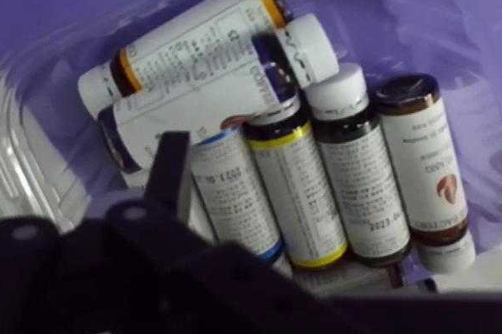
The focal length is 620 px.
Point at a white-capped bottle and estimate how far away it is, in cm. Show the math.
Position in the image: (256, 71)
Edge pixels: (109, 147), (326, 36)
Size in the image = sqrt((326 - 109)^2 + (147 - 36)^2) = 244 px
Physical size ≈ 8.1 cm
Distance from the camera = focal length * physical size / size in the image = 620 * 8.1 / 244 = 20.6 cm
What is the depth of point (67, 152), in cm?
24.6
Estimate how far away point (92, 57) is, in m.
0.234
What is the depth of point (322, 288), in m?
0.240
